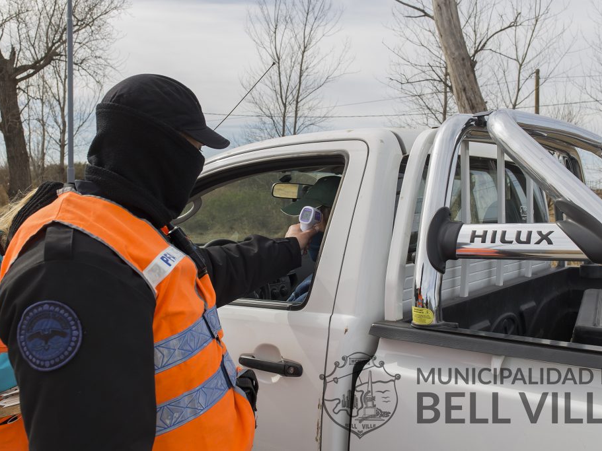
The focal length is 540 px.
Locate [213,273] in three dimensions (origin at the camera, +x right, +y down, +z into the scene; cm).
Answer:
(-32, 17, 193)

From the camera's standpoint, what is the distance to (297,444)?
179 centimetres

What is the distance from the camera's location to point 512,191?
9.60 ft

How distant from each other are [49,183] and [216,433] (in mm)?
790

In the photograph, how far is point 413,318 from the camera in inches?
64.1

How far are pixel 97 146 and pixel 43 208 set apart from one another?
19cm

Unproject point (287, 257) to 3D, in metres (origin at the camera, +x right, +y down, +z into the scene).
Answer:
(-0.05, 0.13, 2.19)

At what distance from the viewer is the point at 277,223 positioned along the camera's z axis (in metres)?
2.73

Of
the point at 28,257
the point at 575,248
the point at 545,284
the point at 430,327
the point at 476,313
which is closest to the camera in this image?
the point at 28,257

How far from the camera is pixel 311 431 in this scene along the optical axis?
175 cm

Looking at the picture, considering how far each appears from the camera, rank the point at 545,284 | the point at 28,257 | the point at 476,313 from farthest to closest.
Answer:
the point at 545,284 → the point at 476,313 → the point at 28,257

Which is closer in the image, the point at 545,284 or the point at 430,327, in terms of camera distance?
the point at 430,327

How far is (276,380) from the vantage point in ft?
6.11

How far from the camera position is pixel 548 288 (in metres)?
2.84

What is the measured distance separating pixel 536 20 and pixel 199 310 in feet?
47.1

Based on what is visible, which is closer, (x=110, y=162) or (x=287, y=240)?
(x=110, y=162)

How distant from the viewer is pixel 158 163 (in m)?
1.31

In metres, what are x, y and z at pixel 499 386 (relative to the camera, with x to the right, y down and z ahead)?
(0.54, 0.44, 1.45)

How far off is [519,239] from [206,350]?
824 millimetres

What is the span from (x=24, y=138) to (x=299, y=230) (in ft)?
57.3

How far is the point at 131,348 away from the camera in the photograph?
1031 mm

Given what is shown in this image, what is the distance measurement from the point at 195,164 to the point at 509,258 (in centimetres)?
85

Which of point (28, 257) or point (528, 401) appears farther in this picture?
point (528, 401)
